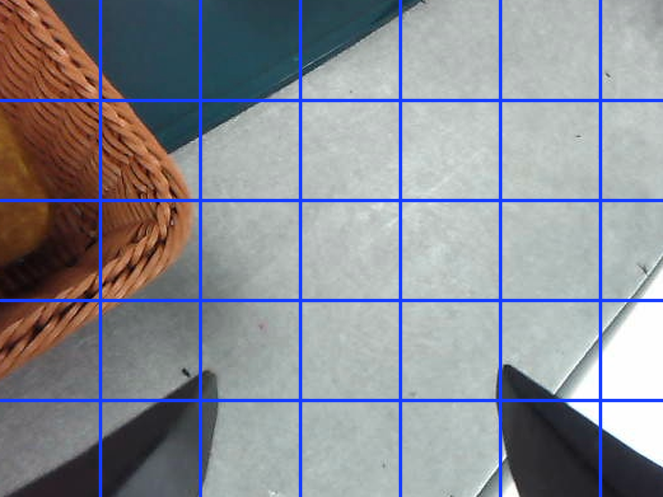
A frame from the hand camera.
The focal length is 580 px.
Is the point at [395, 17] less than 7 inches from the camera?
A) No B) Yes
A) No

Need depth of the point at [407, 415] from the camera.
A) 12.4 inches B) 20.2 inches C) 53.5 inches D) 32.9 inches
A) 12.4 inches

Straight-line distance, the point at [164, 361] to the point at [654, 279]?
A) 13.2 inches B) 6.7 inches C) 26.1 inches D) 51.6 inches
A) 13.2 inches

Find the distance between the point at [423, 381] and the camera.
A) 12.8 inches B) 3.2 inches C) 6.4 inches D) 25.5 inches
A) 12.8 inches

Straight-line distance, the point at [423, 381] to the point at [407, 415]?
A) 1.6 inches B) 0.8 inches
B) 0.8 inches

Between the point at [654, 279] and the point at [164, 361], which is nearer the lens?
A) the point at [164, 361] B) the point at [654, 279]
A) the point at [164, 361]

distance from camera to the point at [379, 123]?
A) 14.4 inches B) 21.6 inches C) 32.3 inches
A) 14.4 inches

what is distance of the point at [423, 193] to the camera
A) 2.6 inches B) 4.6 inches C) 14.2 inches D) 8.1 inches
C) 14.2 inches

